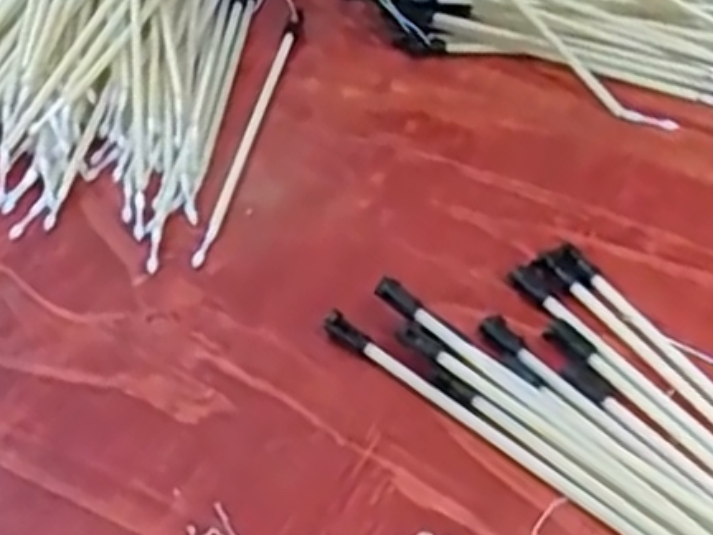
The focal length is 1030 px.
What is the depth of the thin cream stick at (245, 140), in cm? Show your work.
Endpoints: (299, 14), (196, 268)
Real size: about 16.1 cm
Size in pixels = sqrt((299 - 196)^2 + (268 - 14)^2) = 274 px
Distance = focal length * real size / size in pixels = 1030 * 16.1 / 274 = 60.5 cm
